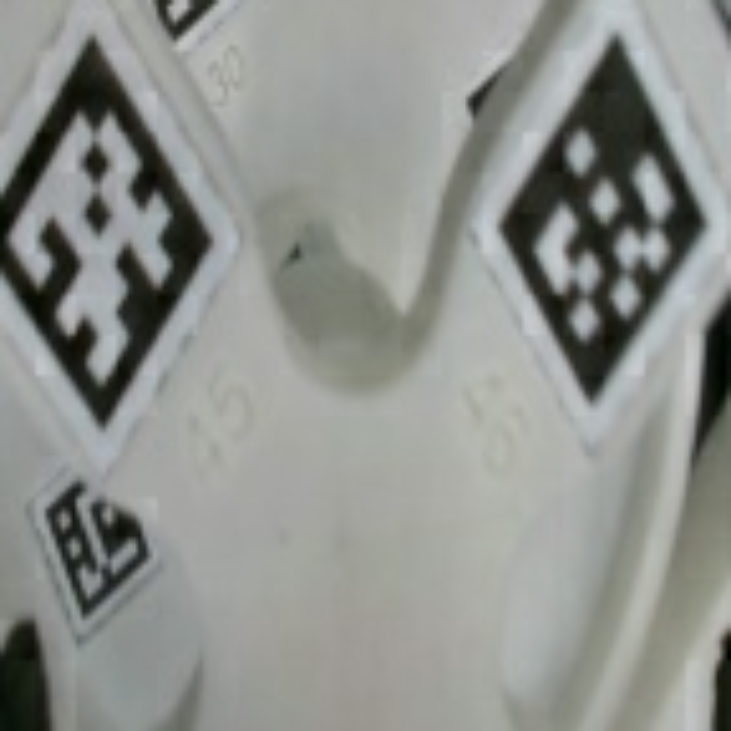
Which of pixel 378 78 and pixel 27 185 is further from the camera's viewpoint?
pixel 378 78

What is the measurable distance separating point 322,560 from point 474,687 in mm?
23

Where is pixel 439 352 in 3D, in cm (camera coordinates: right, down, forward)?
(0.9, -0.1, 10.1)

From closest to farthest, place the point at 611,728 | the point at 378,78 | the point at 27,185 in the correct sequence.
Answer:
the point at 27,185 → the point at 378,78 → the point at 611,728

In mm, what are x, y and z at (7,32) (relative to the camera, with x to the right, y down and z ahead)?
(-40, -21, 88)

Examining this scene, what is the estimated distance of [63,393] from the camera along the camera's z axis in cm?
9.5

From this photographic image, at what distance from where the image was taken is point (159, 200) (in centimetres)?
9.2

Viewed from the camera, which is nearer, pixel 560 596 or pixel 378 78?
pixel 378 78

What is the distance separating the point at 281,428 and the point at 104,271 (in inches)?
0.94

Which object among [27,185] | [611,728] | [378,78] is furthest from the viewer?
[611,728]

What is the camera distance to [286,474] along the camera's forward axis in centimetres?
10.1

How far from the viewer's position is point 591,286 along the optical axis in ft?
0.338

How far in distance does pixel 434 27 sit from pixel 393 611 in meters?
0.117

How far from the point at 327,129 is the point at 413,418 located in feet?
0.352

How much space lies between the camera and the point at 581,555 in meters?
0.226

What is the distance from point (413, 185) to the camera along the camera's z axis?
0.206m

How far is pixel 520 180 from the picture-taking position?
10.0 cm

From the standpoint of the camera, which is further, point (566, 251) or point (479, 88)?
point (479, 88)

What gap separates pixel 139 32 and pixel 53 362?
0.081ft

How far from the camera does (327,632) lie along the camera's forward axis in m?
0.105

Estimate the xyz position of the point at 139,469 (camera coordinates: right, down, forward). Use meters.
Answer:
(-0.028, 0.007, 0.098)

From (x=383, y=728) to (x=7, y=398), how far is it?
5.21 inches

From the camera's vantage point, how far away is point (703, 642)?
0.212 m
